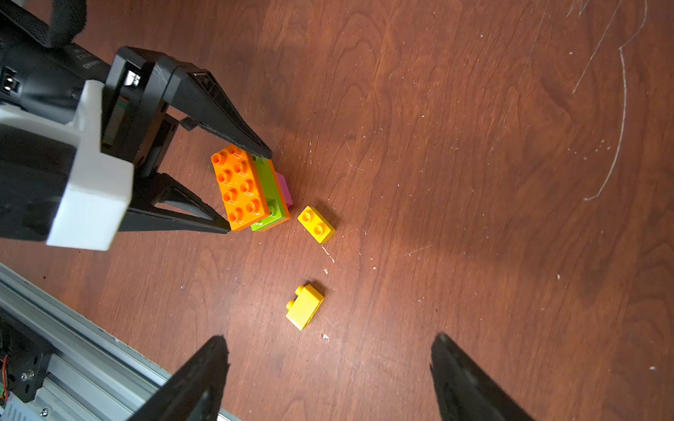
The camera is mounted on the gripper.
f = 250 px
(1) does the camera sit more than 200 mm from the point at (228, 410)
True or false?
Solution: true
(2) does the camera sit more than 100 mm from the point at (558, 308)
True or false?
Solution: true
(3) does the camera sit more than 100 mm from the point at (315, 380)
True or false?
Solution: true
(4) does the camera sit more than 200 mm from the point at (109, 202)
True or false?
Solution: false
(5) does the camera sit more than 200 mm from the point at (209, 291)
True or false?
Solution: true
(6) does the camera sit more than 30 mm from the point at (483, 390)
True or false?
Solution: true
